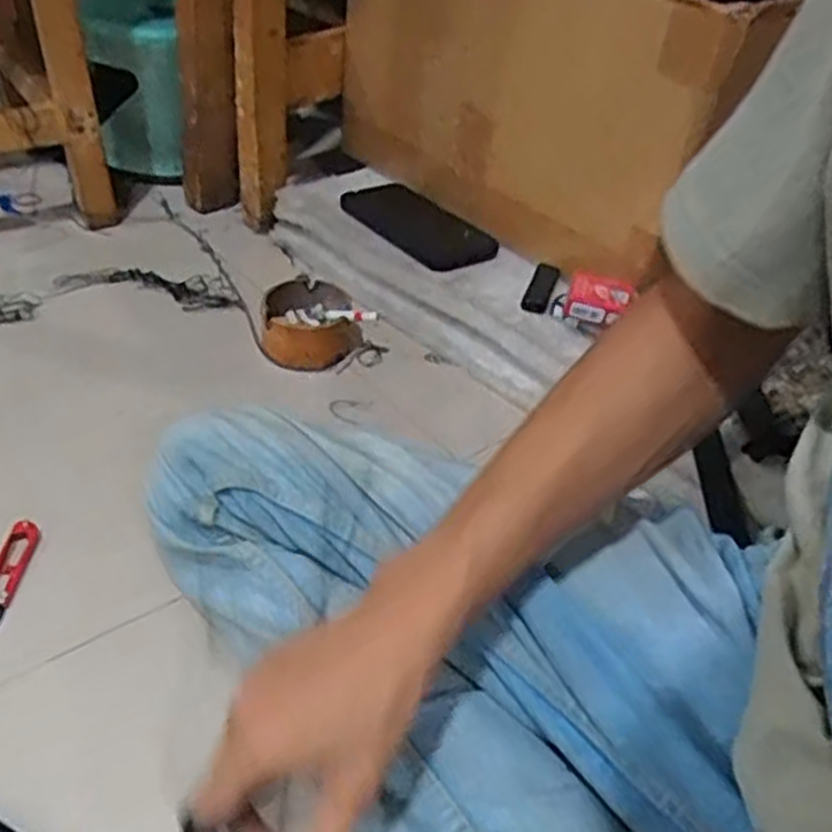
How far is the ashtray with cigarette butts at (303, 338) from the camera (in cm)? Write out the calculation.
Endpoints: (260, 333), (361, 333)
Real size ≈ 9.1 cm
Size in pixels = 361 − 260 = 101 px
Focal length ≈ 880 px
Depth = focal length × real size / size in pixels = 880 × 9.1 / 101 = 79.3 cm
